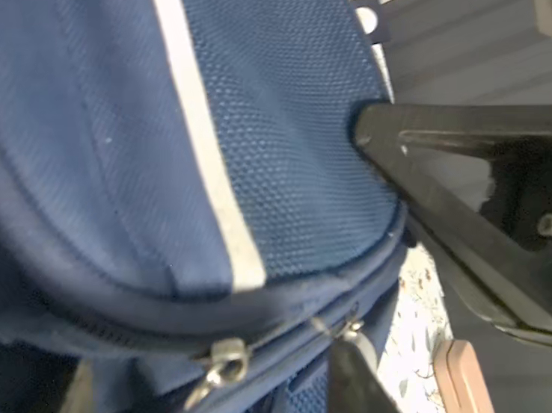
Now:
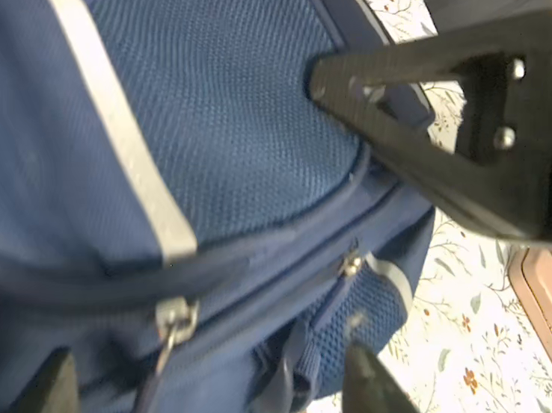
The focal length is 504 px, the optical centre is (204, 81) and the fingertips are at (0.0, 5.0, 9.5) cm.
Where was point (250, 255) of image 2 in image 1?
[306, 301]
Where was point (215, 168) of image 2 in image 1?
[277, 197]
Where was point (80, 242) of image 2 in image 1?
[152, 251]
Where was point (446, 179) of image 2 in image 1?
[486, 257]
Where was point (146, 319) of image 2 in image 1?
[196, 356]
